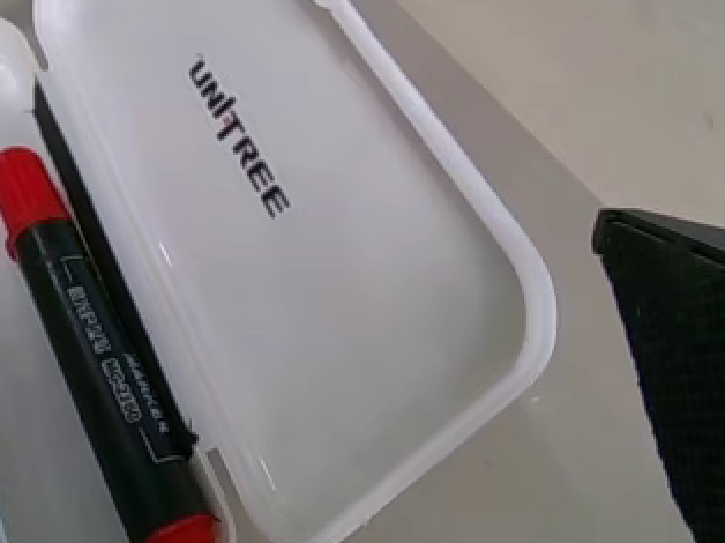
distant one of point (31,424), point (444,213) - Point (31,424)
depth gap point (691,139) vs point (386,384) - 24 cm
further back: point (211,158) or point (98,70) - Point (98,70)
point (45,370) observed depth - 23 cm
